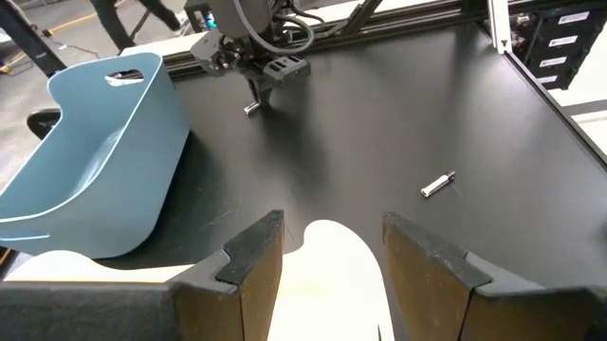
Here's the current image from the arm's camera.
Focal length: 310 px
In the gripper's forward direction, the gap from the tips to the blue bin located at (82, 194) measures 156 millimetres.
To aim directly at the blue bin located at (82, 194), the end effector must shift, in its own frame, down.
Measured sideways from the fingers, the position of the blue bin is 214 millimetres to the left.
